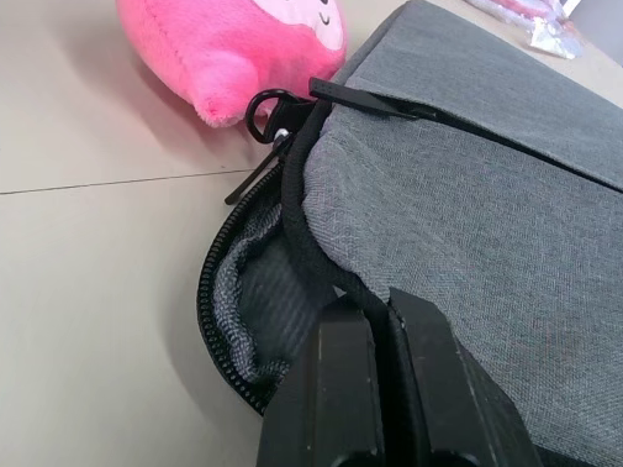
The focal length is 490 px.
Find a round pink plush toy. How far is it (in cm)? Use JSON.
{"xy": [226, 36], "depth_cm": 15.9}
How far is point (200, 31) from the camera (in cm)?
15.7
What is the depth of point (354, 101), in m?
0.149
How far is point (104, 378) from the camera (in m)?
0.102
